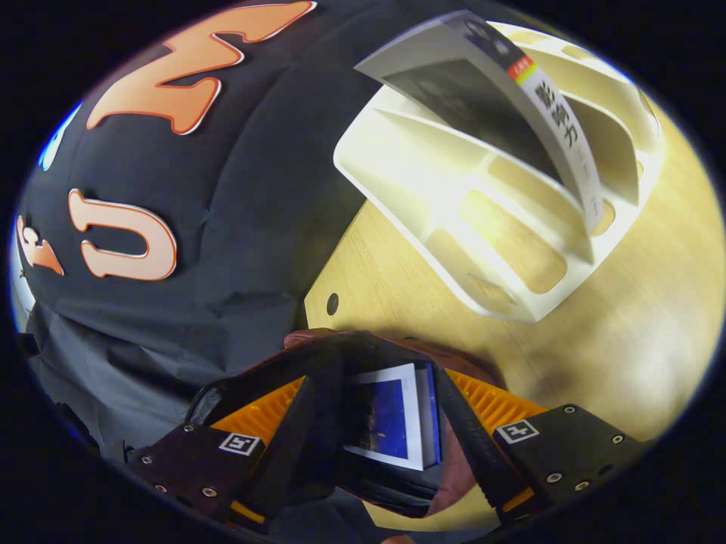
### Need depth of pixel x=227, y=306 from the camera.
56.9 centimeters

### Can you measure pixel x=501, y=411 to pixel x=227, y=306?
64.6 centimeters

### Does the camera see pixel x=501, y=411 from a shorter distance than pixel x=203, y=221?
yes

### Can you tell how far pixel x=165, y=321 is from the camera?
50.7 centimeters

